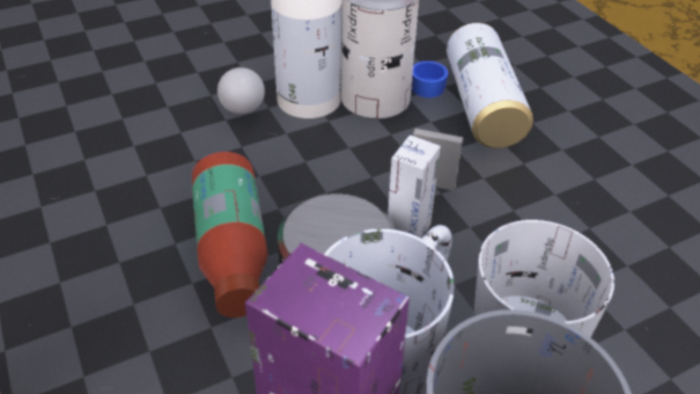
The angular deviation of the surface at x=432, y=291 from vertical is 3°.
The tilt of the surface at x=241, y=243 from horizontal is 30°.
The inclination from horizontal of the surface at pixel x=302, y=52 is 90°.
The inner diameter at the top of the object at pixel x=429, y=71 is 3.0 cm.
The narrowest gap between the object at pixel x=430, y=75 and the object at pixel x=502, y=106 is 0.5 cm.
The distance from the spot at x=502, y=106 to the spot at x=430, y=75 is 12.6 cm.
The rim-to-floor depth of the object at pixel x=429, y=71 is 1.7 cm.
